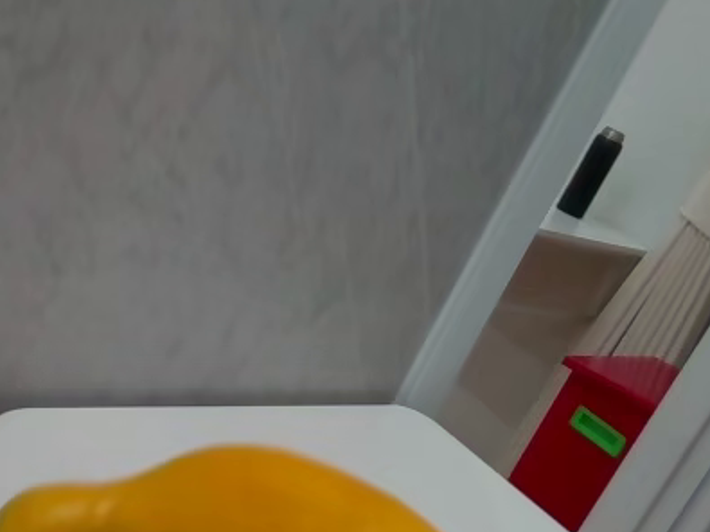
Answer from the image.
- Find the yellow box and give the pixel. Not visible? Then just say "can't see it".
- can't see it
- red box visible? (yes/no)
- Yes.
